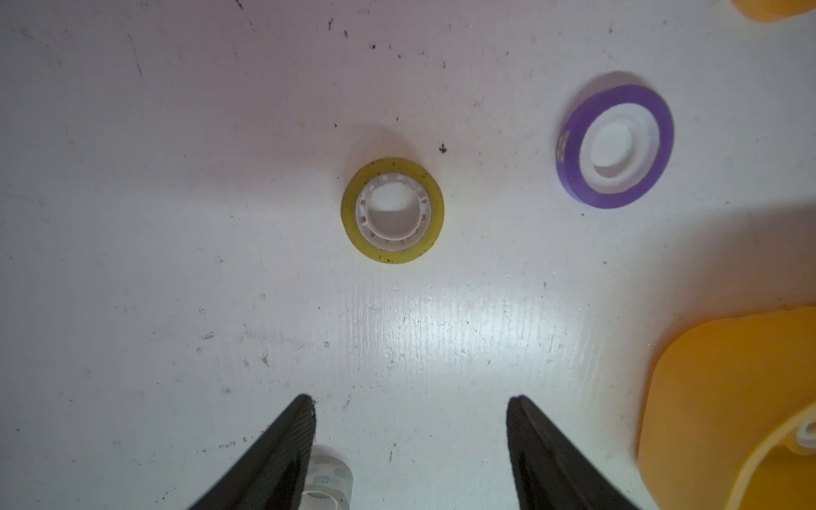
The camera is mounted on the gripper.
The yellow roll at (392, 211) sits 4in from the gripper's fingertips.
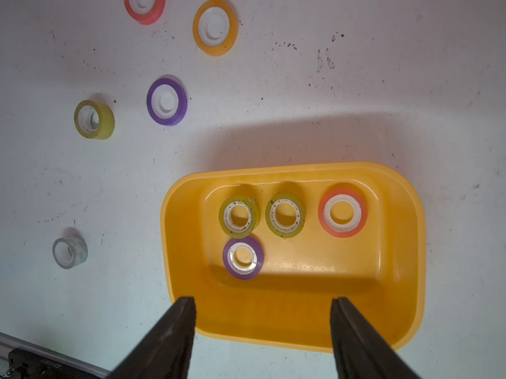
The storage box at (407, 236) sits 6in from the gripper's fingertips.
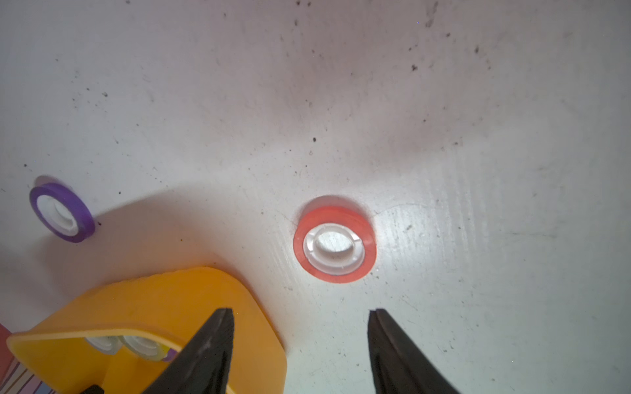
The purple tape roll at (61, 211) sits 10in from the gripper's fingertips.
